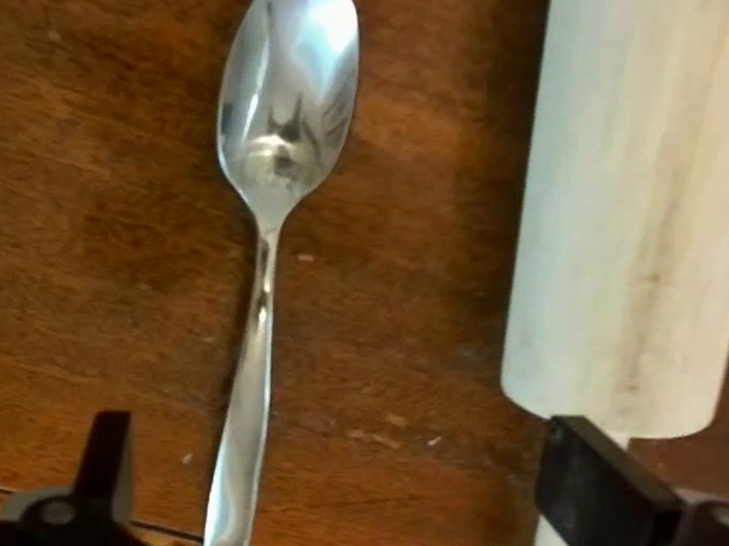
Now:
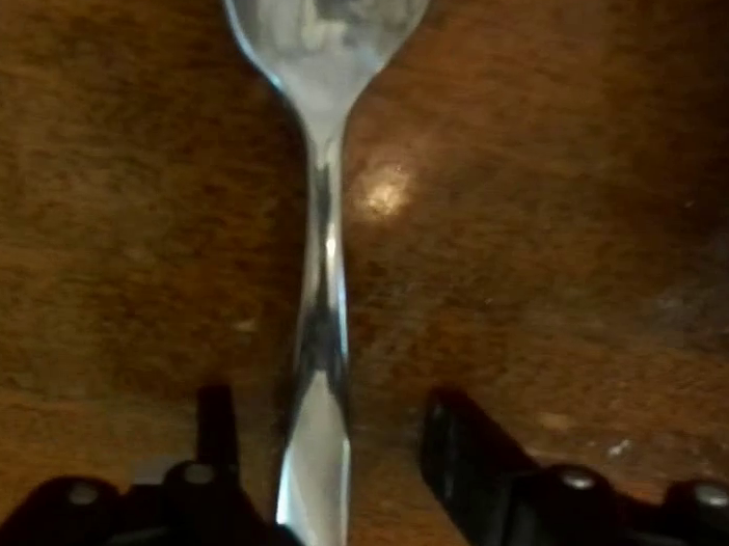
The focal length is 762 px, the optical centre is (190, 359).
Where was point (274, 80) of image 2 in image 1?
[240, 192]
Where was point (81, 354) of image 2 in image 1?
[99, 346]
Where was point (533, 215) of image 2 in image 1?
[389, 290]
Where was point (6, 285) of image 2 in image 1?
[57, 297]
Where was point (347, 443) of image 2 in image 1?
[264, 421]
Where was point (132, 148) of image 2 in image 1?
[150, 222]
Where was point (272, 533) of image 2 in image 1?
on the gripper
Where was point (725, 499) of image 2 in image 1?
on the gripper
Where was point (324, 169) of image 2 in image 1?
[266, 249]
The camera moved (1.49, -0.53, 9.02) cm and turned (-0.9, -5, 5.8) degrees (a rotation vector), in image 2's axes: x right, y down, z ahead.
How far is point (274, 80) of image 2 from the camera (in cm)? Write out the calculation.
Same point in image 1: (240, 192)
Lens distortion: small
With the camera's turn undone = (240, 192) rotated by (0.9, 5, -5.8) degrees = (289, 170)
Shift in y = 170 - 80 = 90 px
Pixels from centre = 170 - 359 = -189 px
Depth = (focal length * move down - pixels from centre * move ahead) / shift = (762 * (-0.53) - (-189) * 9.02) / 90 = (-403.86 - (-1704.78)) / 90 = 1300.92 / 90 = 14.5 cm
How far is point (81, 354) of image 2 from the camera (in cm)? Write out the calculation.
Same point in image 1: (99, 346)
Lens distortion: small
With the camera's turn undone = (99, 346) rotated by (0.9, 5, -5.8) degrees = (164, 340)
Shift in x = 164 - 81 = 83 px
Pixels from centre = 164 - 190 = -26 px
Depth = (focal length * move right - pixels from centre * move ahead) / shift = (762 * 1.49 - (-26) * 9.02) / 83 = (1135.38 - (-234.52)) / 83 = 1369.9 / 83 = 16.5 cm
